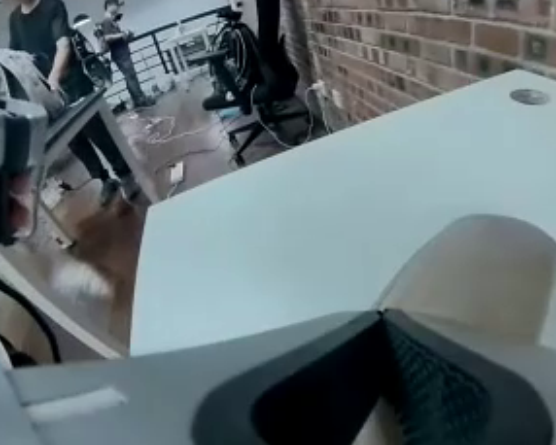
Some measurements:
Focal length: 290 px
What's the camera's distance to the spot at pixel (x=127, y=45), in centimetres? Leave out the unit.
331.4
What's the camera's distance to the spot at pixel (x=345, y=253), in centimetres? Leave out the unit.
21.9
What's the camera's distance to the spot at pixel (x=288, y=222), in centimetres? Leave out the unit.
26.4
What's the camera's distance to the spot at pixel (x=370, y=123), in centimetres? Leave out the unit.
34.5
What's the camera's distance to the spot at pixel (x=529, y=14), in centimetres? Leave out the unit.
26.4
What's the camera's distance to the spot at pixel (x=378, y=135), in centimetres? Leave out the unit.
32.0
